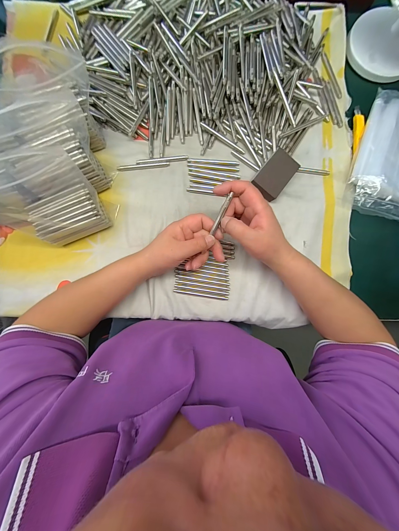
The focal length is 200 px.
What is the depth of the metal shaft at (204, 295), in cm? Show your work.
Edges: (173, 291), (228, 297)
Real span ≈ 9.4 cm
Span in the image = √((228 − 173)² + (297 − 291)²) = 55 px
Distance from the camera = focal length × real span / span in the image = 200 × 9.4 / 55 = 34.2 cm
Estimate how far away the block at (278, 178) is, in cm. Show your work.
Edges: (291, 157), (260, 192)
Real span ≈ 8.1 cm
Span in the image = √((291 − 260)² + (192 − 157)²) = 47 px
Distance from the camera = focal length × real span / span in the image = 200 × 8.1 / 47 = 34.5 cm
